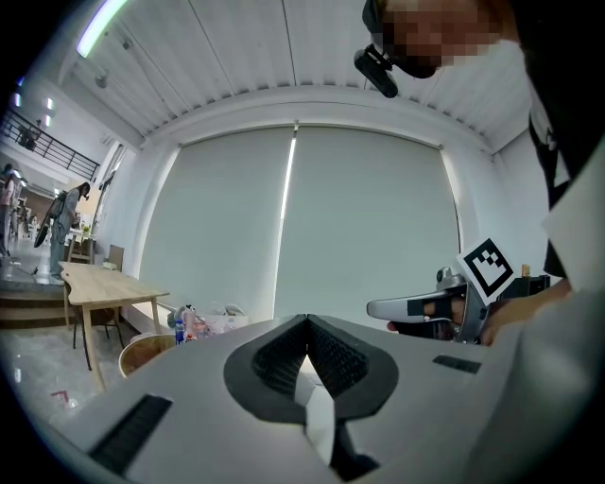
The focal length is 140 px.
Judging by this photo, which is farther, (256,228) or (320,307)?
(256,228)

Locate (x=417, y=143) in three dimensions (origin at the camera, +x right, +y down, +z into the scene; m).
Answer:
(1.258, -1.115, 1.158)

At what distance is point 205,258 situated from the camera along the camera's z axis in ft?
3.789

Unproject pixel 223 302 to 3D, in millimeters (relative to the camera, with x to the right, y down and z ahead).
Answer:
(-700, 513, 1094)

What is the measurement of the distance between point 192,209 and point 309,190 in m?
1.206

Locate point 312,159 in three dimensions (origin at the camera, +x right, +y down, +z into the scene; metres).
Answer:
(0.071, -0.762, 1.195)

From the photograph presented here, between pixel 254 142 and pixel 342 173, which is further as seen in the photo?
pixel 254 142

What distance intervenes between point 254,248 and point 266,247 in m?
0.098

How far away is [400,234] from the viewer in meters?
1.036

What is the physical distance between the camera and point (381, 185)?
3.643 ft

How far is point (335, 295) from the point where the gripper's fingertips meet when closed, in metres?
0.982

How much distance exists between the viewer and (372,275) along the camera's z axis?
1007 mm

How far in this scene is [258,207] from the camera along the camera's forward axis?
1.187 metres

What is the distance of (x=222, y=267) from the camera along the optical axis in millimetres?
1134

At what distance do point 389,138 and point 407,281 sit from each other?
1428mm

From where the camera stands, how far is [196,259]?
1160 mm

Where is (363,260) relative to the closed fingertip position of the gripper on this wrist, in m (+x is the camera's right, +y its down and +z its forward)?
(0.435, 0.079, 0.920)

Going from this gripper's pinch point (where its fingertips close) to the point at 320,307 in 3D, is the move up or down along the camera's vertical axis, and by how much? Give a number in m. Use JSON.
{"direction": "down", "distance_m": 0.426}

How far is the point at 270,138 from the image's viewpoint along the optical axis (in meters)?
1.296

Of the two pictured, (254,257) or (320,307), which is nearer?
(320,307)

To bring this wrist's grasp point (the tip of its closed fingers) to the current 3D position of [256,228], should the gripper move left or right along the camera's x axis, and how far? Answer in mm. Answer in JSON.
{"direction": "left", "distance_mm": 409}

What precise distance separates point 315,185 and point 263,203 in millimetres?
469

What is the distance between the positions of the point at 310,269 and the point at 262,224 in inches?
21.39

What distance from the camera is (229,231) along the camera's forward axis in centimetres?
117.5

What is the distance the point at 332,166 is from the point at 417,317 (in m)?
1.291
